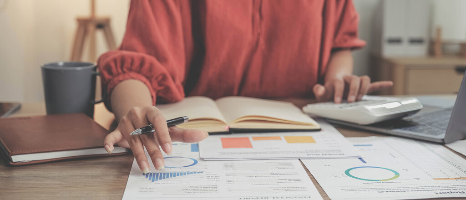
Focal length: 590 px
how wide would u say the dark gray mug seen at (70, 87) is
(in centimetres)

11.1 cm or so.

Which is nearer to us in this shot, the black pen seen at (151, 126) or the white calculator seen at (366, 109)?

The black pen.

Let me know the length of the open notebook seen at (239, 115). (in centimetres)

Around 27.0 cm, longest side.

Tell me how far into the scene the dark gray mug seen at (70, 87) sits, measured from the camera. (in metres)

It's roughly 1.007 m from the lens.

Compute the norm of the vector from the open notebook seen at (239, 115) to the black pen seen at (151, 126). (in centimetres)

Approximately 19.6 cm.

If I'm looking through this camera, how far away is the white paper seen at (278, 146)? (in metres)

0.892 m.

